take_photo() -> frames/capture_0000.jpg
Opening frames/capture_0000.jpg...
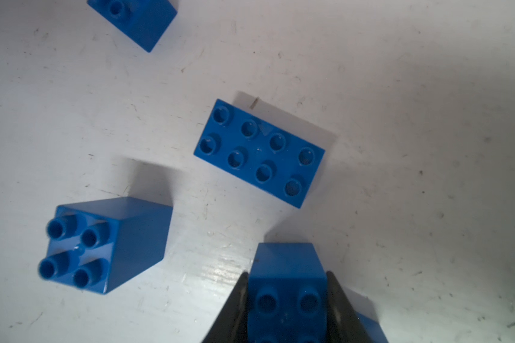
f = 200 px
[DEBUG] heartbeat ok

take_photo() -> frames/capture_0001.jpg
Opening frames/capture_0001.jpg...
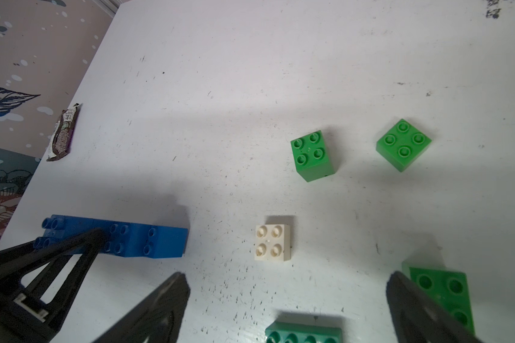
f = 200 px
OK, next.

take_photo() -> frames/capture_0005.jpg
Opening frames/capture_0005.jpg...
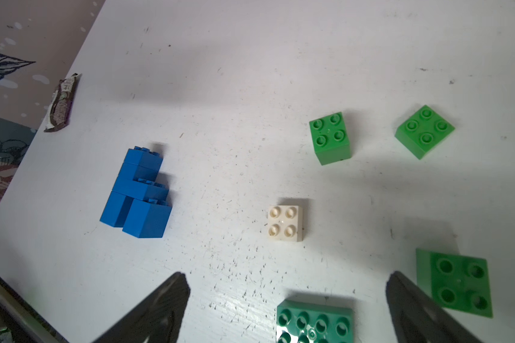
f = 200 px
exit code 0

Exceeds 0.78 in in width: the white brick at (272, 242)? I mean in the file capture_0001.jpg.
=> yes
